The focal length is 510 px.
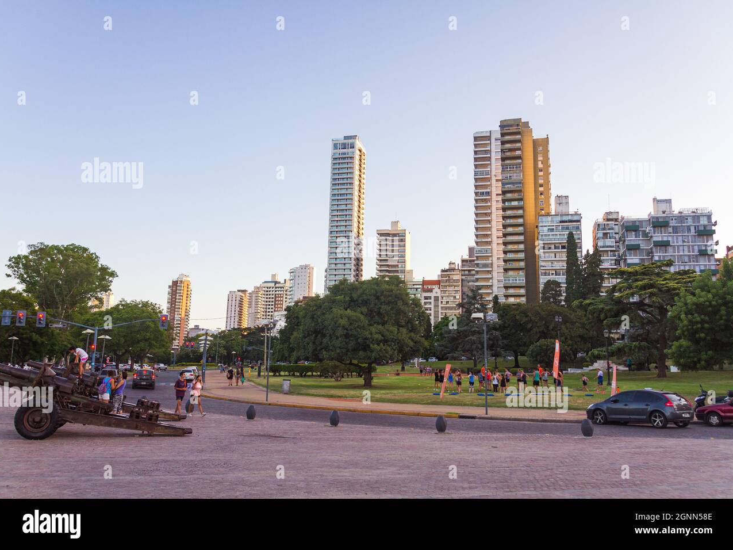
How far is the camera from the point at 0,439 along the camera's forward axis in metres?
13.1

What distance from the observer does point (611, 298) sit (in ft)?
161

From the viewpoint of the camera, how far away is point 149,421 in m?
14.2

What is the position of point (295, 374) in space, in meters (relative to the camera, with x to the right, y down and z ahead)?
(-10.36, 14.56, 74.64)

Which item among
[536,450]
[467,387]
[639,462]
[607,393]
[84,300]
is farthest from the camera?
[84,300]

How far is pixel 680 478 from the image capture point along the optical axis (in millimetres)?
9340

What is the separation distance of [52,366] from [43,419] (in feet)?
6.83

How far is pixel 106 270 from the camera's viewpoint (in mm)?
77196

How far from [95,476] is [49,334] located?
6763 centimetres

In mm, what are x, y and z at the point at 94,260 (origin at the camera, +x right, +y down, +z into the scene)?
(-40425, -2072, 75761)

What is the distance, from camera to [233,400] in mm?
31716

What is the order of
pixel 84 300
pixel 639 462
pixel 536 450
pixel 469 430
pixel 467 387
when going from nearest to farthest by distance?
1. pixel 639 462
2. pixel 536 450
3. pixel 469 430
4. pixel 467 387
5. pixel 84 300

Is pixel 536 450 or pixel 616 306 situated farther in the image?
pixel 616 306

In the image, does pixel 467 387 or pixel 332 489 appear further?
pixel 467 387

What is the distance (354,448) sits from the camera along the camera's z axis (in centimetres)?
1327

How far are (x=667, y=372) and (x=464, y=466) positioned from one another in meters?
56.2

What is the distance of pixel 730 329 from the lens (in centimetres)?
4347

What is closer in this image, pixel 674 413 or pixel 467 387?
pixel 674 413

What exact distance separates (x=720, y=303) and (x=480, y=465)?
4328cm

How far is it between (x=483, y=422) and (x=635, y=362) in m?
42.7

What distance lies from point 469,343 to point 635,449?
65.1 m

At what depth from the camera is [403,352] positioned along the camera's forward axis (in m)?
43.4
